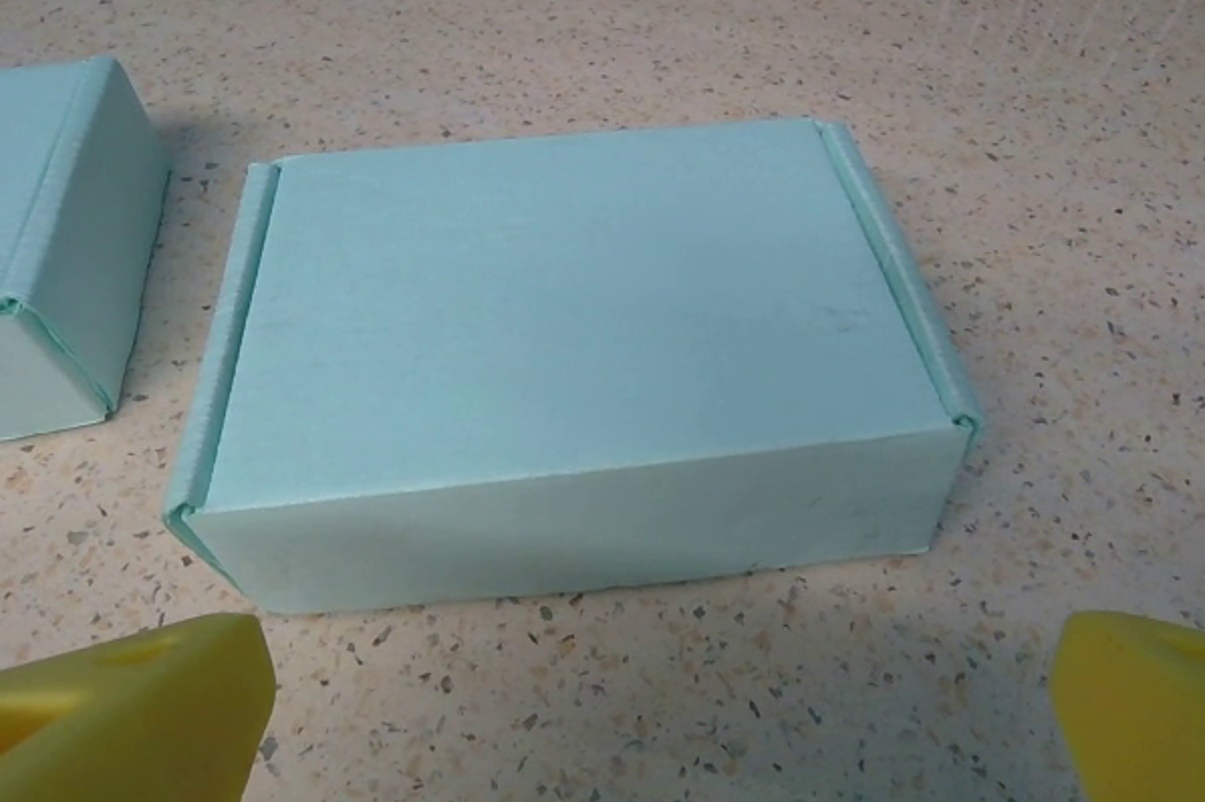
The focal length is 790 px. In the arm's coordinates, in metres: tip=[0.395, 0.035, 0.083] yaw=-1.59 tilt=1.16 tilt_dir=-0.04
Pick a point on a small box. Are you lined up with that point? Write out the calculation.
Small box: at (83, 156)
Where the gripper would land if it went straight down: (644, 792)
Error right in the image ≈ -0.149 m
Error up in the image ≈ 0.138 m
Image right, in the arm's axes = (cos(yaw), sin(yaw)) = (cos(-1.59), sin(-1.59)) = (-0.019, -1.000)
Image up, in the arm's axes = (-sin(yaw), cos(yaw)) = (1.000, -0.019)
Move = error right × image right + error up × image up = -0.149 × (-0.019, -1.000) + 0.138 × (1.000, -0.019) = (0.141, 0.146) m
Goal = tip + move = (0.395, 0.035) + (0.141, 0.146) = (0.536, 0.181) m
Length of the move = √(0.141² + 0.146²) = 0.203 m
Lined up (within 0.02 m)? 0.203 ≥ 0.02, so no
